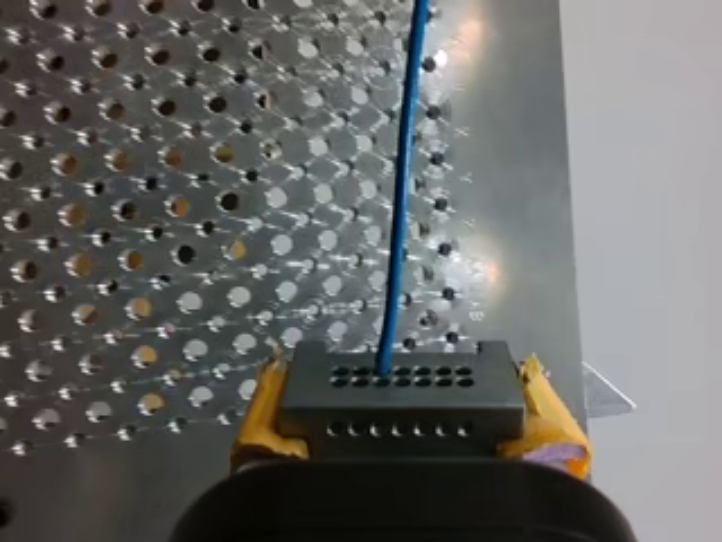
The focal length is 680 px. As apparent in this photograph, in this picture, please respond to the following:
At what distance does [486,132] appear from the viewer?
0.300m

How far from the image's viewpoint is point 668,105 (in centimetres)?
32.3

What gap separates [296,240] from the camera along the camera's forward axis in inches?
11.39

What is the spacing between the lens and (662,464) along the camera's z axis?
35.3cm

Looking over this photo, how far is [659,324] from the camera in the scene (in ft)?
1.112

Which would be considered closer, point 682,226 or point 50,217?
point 50,217

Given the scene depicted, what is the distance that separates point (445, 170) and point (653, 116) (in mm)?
109

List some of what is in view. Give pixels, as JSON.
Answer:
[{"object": "grey connector", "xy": [402, 382]}]

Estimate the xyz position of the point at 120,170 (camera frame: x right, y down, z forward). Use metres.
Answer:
(-0.096, -0.040, 0.278)

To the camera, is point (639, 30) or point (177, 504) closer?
point (177, 504)

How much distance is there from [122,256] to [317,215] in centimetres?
8.0

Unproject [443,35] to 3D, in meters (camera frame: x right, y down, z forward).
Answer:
(0.036, -0.102, 0.295)

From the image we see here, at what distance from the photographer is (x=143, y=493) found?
285 mm

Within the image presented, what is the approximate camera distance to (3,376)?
0.902ft

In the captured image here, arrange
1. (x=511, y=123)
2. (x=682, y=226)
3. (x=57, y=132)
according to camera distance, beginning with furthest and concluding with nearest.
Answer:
(x=682, y=226) → (x=511, y=123) → (x=57, y=132)

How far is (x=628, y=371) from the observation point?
33.8cm

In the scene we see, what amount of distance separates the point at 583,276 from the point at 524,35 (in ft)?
0.382

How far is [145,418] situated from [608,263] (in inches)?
8.86
